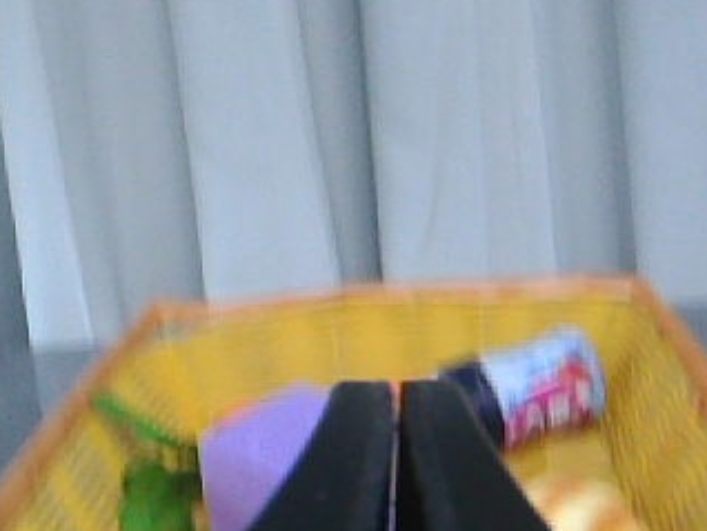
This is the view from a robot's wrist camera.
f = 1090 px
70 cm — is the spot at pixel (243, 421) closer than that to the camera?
Yes.
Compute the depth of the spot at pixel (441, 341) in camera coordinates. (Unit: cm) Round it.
61
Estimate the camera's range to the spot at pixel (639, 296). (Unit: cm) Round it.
59
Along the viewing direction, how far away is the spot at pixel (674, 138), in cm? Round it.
74
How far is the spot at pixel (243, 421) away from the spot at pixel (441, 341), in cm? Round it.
17
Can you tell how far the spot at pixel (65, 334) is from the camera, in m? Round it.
0.81
